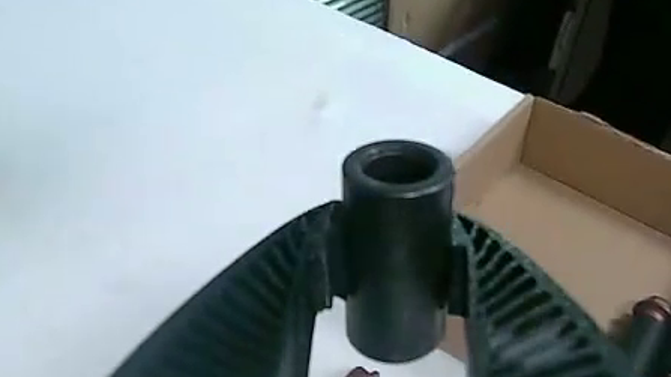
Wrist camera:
[request] What gripper opening do I need for the sleeve?
[reply] roughly 2 centimetres
[request] Need to know how long the sleeve is before moving on.
[reply] roughly 4 centimetres
[request] How far into the scene is the sleeve, counting from the camera?
[reply] roughly 12 centimetres
